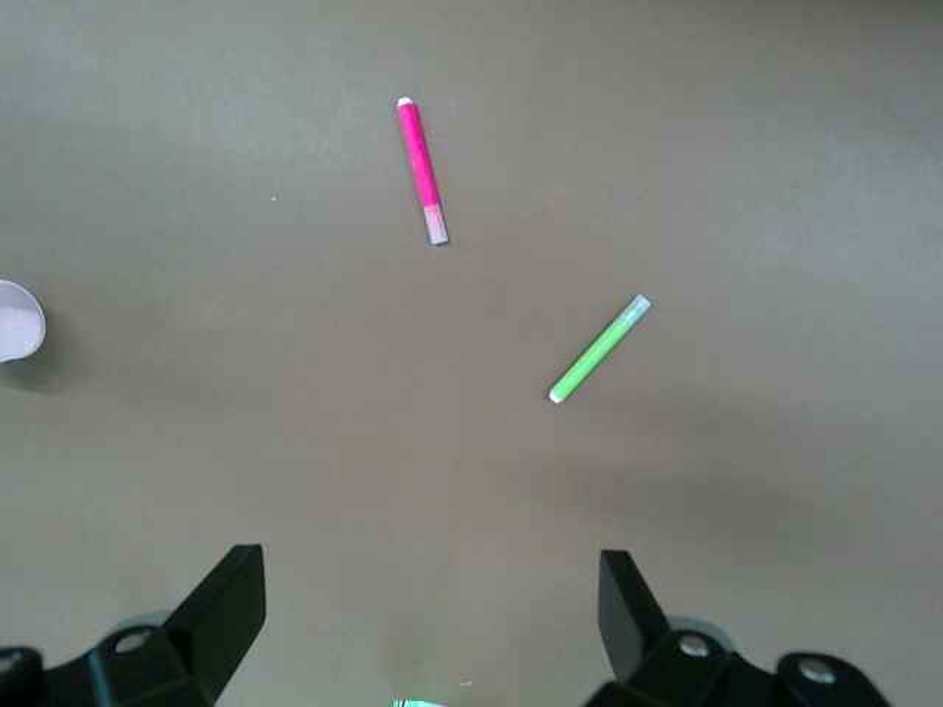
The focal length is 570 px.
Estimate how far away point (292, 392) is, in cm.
58.7
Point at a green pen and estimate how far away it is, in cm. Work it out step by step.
Pixel: (598, 348)
Opposite edges: (551, 401), (645, 299)
Span in pixels = sqrt((645 - 551)**2 + (401 - 299)**2) = 139 px
Physical span ~ 13.3 cm
Distance from the camera = focal length * physical span / span in pixels = 570 * 13.3 / 139 = 54.5 cm
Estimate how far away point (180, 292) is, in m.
0.570
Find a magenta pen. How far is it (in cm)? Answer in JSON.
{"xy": [419, 168], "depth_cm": 52.5}
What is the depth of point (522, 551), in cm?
61.3
